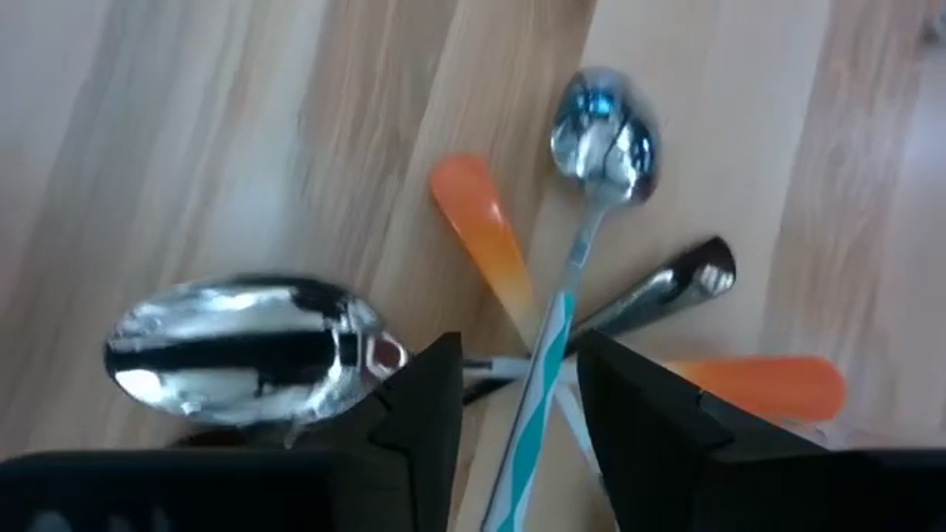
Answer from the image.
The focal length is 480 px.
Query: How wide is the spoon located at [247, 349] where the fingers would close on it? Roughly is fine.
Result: 4 centimeters
